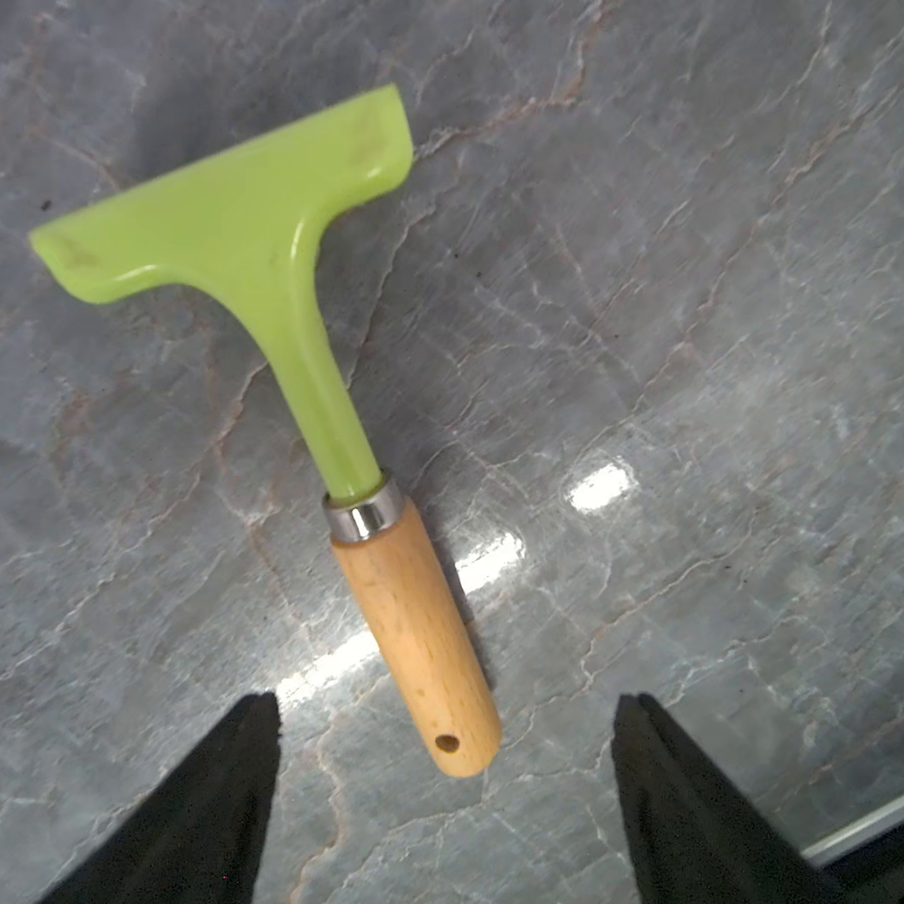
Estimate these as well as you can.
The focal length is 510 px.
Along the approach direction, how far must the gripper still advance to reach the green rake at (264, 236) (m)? 0.045 m.
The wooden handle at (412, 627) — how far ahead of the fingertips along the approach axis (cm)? 3.1 cm.
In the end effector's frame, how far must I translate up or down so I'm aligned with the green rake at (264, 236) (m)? Up 0.076 m.
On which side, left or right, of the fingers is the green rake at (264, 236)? Left.
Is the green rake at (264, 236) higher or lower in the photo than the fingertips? Higher.
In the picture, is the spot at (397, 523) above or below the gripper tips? Above.
